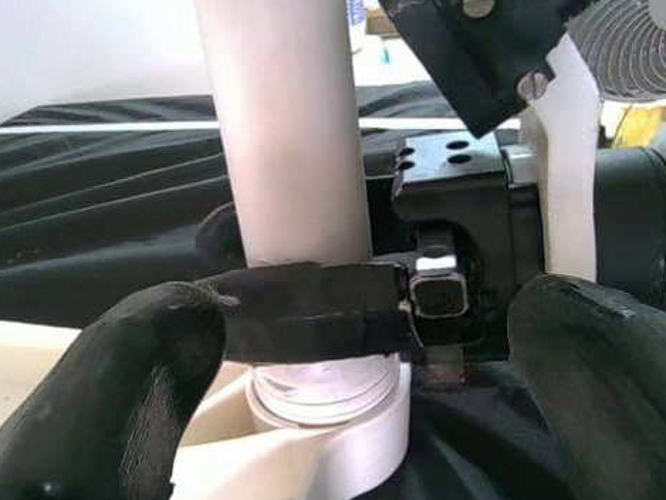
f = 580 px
For my depth test, please say which of the surface at (509, 276) and the surface at (114, 473) is the farther object.
the surface at (509, 276)
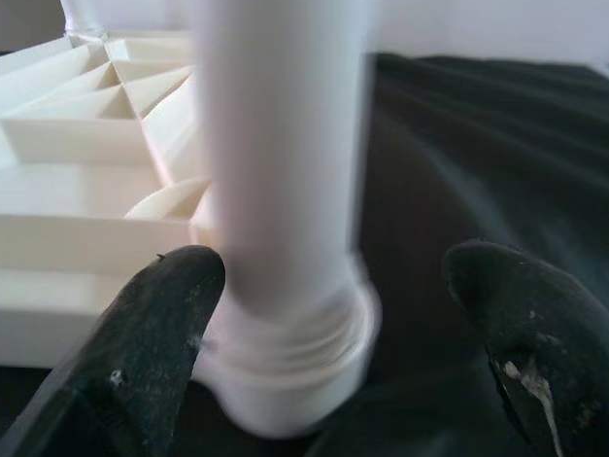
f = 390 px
For my depth test, please say which of the surface at (304, 209) and the surface at (228, 416) is the farther object.
the surface at (228, 416)
